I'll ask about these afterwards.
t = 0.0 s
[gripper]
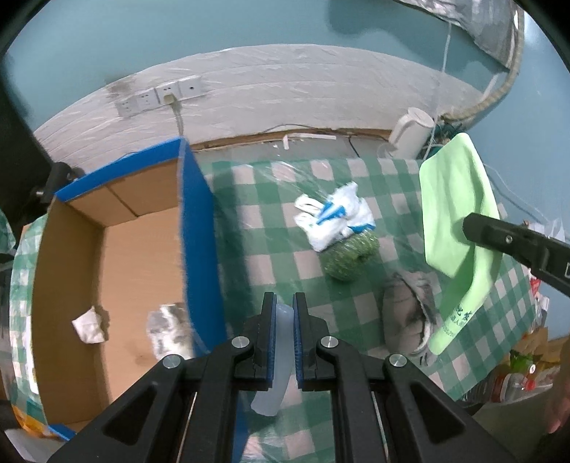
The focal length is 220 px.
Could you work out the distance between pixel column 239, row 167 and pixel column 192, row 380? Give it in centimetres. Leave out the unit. 28.6
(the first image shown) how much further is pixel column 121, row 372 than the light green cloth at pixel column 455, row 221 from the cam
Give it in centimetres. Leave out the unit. 5.7
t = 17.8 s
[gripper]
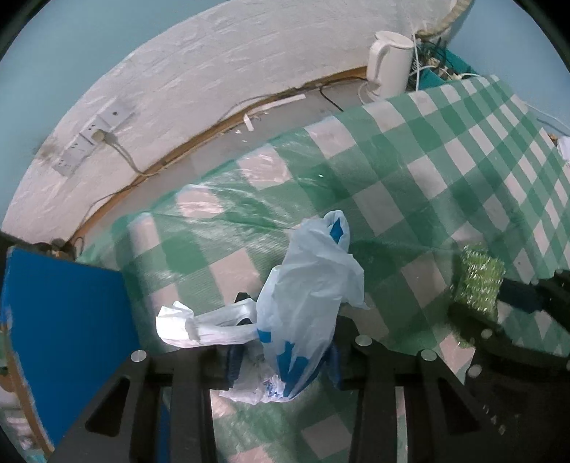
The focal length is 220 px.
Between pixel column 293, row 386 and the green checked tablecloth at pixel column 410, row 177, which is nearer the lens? pixel column 293, row 386
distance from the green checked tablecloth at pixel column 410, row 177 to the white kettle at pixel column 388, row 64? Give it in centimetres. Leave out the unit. 58.6
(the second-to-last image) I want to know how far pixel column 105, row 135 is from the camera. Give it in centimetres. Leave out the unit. 62.2
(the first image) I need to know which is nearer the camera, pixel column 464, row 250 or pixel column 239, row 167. pixel column 464, row 250
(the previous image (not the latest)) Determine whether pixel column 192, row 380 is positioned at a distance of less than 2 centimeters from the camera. no
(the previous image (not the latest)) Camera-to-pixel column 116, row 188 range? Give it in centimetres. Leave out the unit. 21.9
